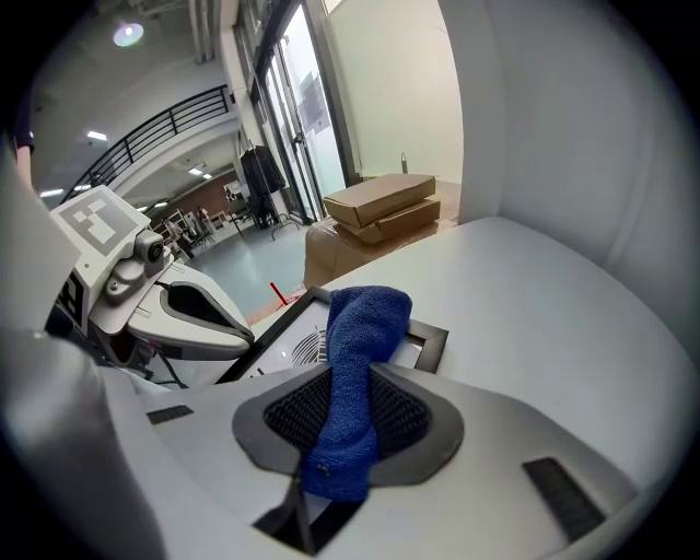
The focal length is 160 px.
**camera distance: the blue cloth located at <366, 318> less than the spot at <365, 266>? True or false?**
true

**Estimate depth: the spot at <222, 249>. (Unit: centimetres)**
about 305.8 centimetres

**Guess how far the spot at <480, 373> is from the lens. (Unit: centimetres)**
about 9.5 centimetres

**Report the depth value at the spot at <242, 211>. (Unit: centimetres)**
about 326.9 centimetres

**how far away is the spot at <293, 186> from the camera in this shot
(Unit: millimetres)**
about 2284 millimetres

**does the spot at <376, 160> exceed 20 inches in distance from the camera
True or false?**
true

